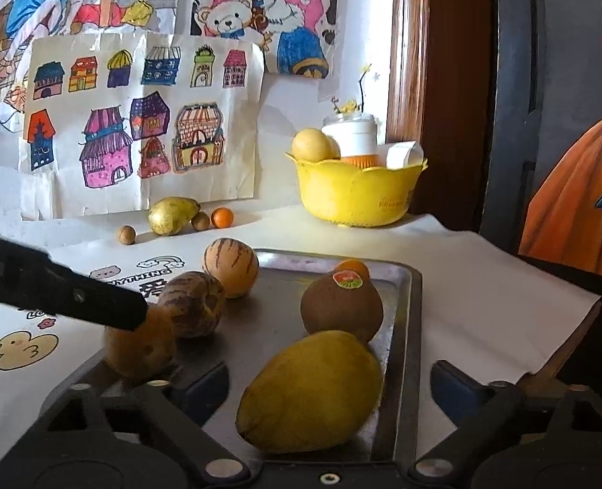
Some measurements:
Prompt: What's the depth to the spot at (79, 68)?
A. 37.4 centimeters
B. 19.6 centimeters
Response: A. 37.4 centimeters

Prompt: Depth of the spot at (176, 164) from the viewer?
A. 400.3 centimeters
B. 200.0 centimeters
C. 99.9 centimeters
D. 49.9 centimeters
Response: D. 49.9 centimeters

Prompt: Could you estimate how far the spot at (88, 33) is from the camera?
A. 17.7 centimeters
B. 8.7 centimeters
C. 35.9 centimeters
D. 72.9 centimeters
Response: C. 35.9 centimeters

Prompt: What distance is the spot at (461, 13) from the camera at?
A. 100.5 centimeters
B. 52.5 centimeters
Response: B. 52.5 centimeters

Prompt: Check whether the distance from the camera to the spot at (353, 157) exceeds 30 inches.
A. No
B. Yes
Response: A. No

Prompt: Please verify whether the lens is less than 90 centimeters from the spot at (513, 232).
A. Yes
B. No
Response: A. Yes

